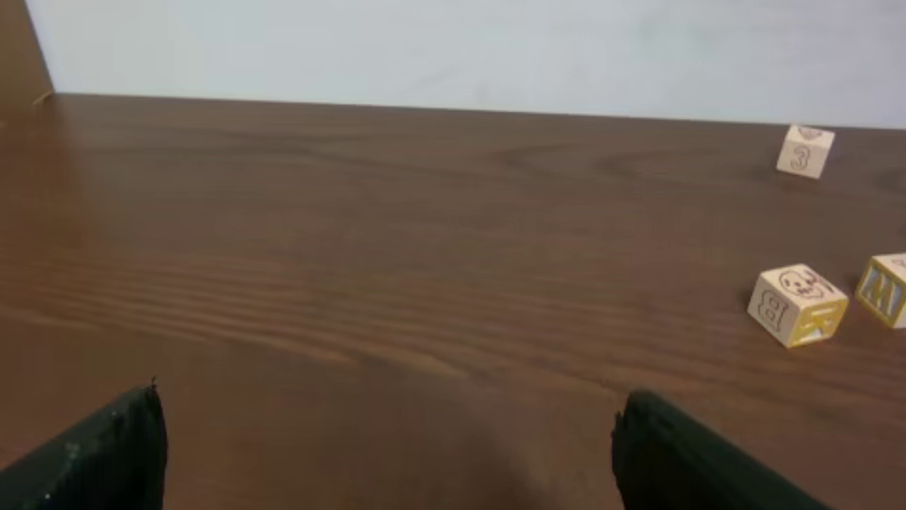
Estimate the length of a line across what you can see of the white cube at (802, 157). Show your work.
Real span ≈ 3.6 cm
Edges: (797, 174), (812, 129)
Span in the image = √((812 − 797)² + (174 − 129)²) = 47 px
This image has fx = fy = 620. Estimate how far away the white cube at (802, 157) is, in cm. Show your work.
Distance from the camera = focal length × real span ÷ span in the image = 620 × 3.6 ÷ 47 = 47.5 cm
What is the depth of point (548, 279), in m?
0.39
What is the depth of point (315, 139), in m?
0.58
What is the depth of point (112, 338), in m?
0.36
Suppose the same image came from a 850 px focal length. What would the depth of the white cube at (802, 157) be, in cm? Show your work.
Distance from the camera = focal length × real span ÷ span in the image = 850 × 3.6 ÷ 47 = 65.1 cm
